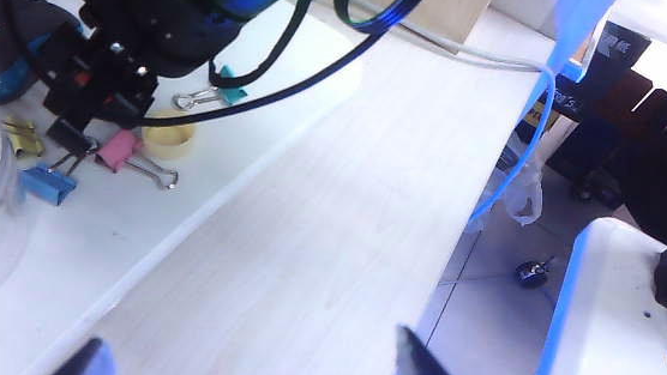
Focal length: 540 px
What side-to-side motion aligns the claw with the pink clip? 0.11 m to the left, more or less.
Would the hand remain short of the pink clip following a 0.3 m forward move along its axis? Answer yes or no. no
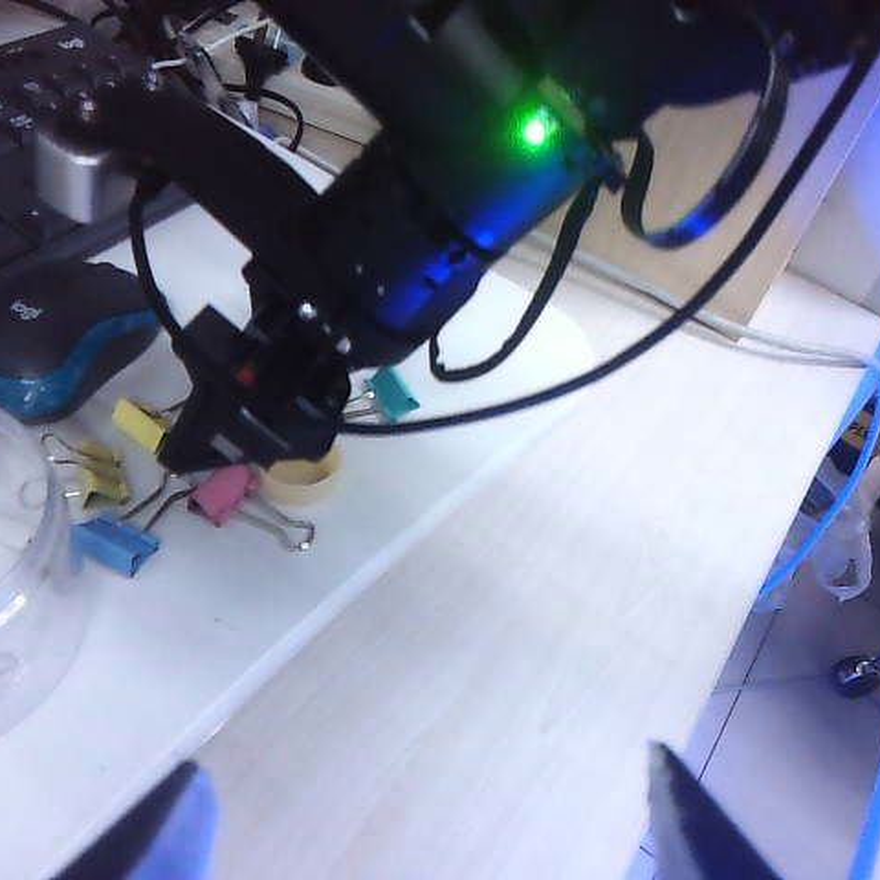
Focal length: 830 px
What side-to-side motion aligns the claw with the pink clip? 0.11 m to the left, more or less.
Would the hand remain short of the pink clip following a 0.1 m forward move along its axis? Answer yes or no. yes
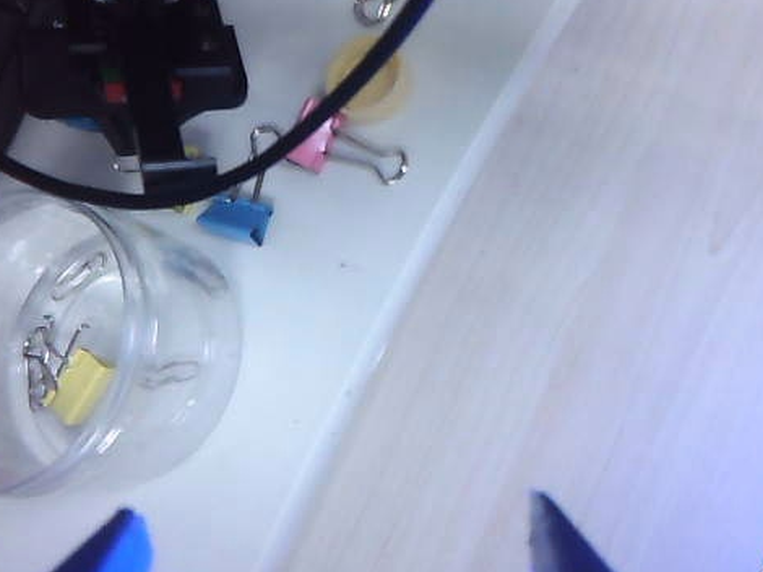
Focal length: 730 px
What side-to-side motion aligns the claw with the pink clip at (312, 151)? 0.03 m to the left, more or less.
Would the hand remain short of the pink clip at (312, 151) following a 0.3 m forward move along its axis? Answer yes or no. no
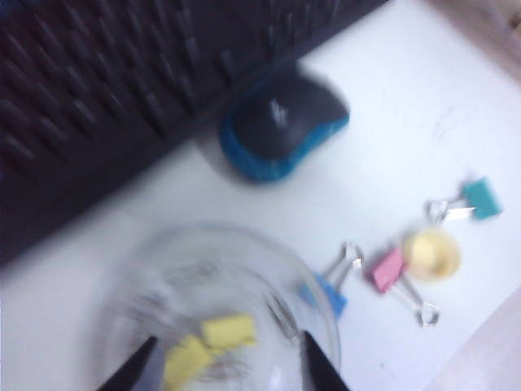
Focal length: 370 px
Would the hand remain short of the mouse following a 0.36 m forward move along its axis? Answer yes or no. no
